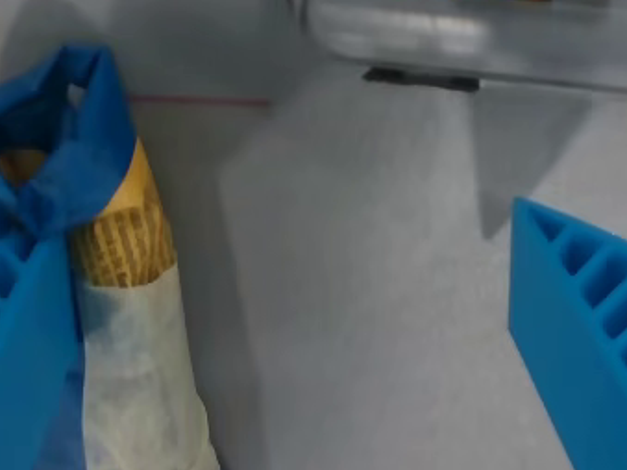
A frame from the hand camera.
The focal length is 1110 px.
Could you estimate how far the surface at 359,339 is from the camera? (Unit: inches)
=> approximately 8.8 in
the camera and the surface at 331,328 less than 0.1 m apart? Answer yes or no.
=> no
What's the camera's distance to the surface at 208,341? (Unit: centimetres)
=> approximately 22.3 cm
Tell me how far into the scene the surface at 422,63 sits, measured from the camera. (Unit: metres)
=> approximately 0.174 m
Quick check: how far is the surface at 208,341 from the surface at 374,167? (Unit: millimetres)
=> approximately 53 mm
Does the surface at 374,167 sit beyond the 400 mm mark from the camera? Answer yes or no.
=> no
